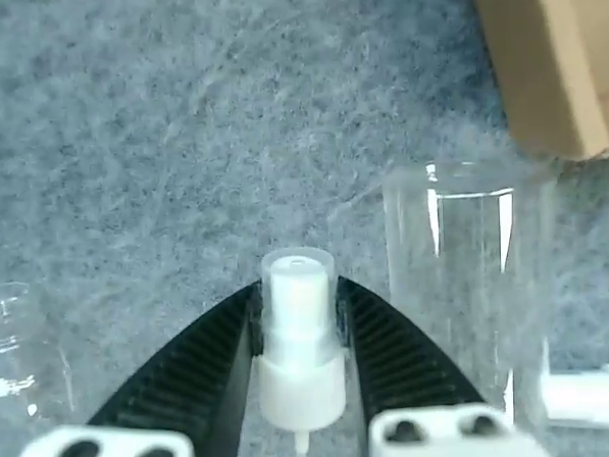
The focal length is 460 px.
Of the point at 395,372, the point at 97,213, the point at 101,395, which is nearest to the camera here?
the point at 395,372

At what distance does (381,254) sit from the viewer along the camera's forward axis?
148mm

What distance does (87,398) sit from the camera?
0.170m

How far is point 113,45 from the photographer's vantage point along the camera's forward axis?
130mm

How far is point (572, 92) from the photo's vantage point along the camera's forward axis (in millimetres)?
91

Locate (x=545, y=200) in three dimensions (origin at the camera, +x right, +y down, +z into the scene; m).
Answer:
(0.072, -0.008, 0.140)

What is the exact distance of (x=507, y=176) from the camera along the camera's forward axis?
13.9 centimetres

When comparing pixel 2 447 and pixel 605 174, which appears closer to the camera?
pixel 605 174

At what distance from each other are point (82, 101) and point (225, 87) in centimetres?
4.3

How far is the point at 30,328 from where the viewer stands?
0.161 meters

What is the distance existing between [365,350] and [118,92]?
0.329ft

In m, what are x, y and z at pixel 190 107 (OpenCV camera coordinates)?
(-0.034, -0.035, 0.135)

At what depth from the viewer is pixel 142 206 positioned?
14.5cm

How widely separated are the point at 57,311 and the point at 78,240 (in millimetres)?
29

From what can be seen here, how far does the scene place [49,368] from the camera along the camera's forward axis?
0.546 feet

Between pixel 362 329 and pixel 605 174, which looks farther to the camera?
pixel 605 174

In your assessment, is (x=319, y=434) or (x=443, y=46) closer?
(x=443, y=46)

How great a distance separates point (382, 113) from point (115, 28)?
0.079m

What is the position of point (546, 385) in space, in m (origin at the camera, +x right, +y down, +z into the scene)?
(0.081, 0.052, 0.156)

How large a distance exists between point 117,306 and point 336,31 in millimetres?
113

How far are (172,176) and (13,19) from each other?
6.1cm

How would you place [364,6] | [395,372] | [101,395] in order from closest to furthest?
[395,372]
[364,6]
[101,395]

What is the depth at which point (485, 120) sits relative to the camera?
13.3cm
